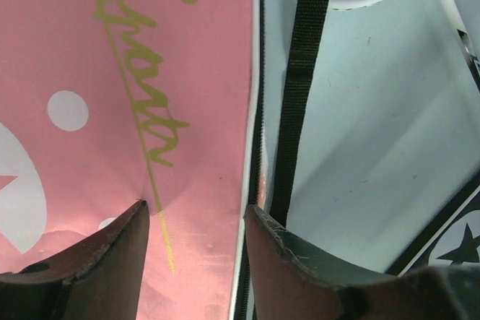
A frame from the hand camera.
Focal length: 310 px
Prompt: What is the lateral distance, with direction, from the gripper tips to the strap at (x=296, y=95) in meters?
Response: 0.075 metres to the right

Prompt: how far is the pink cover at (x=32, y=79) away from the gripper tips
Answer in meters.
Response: around 0.112 metres

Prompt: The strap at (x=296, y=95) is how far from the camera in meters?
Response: around 0.231 metres

